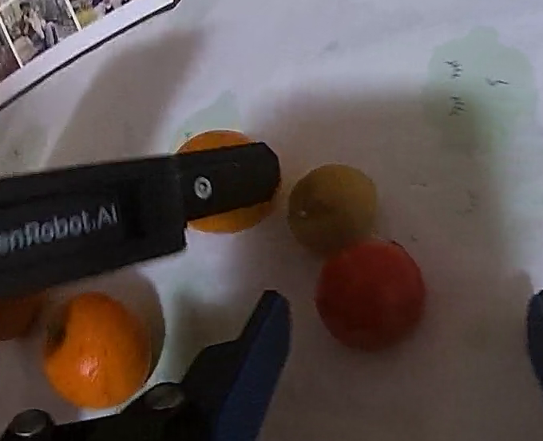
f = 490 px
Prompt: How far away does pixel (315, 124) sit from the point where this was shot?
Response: About 0.196 metres.

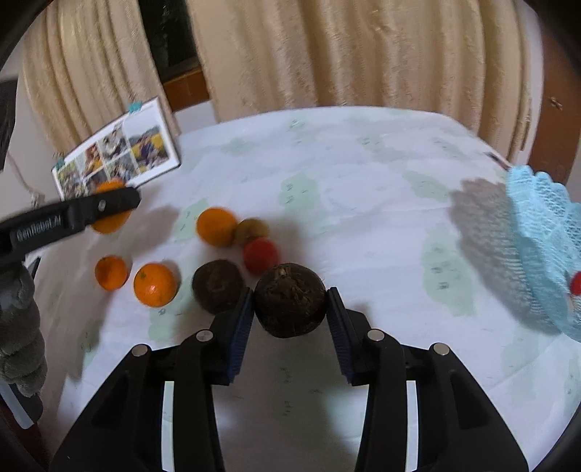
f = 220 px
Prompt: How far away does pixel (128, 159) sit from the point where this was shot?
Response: About 0.320 metres.

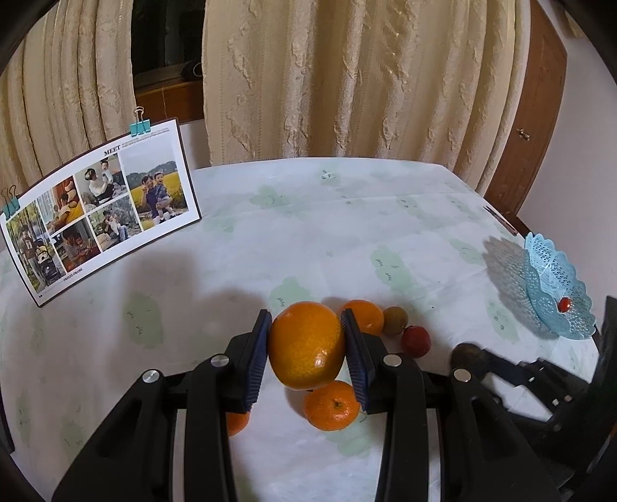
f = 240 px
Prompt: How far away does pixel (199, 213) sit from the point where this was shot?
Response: About 0.298 metres.

